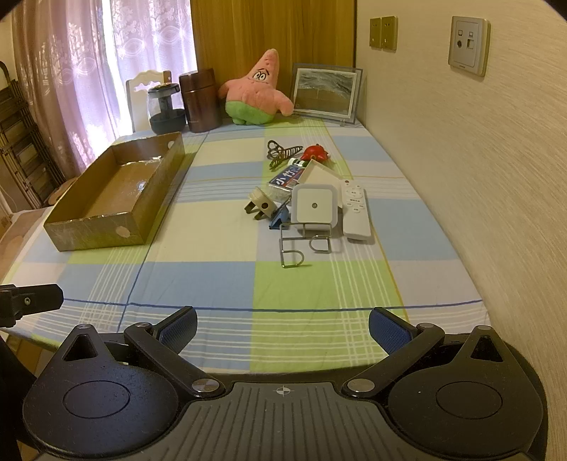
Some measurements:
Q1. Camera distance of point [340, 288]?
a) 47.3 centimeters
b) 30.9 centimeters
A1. b)

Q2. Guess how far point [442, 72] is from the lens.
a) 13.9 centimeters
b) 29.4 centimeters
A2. b)

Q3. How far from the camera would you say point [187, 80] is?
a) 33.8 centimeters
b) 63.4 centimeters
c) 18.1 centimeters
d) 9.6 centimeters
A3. b)

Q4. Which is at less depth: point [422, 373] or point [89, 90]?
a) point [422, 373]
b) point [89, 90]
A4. a)

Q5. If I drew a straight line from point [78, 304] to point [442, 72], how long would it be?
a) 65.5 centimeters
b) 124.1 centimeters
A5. a)

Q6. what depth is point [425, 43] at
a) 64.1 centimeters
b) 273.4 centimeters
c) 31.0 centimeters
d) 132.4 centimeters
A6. c)

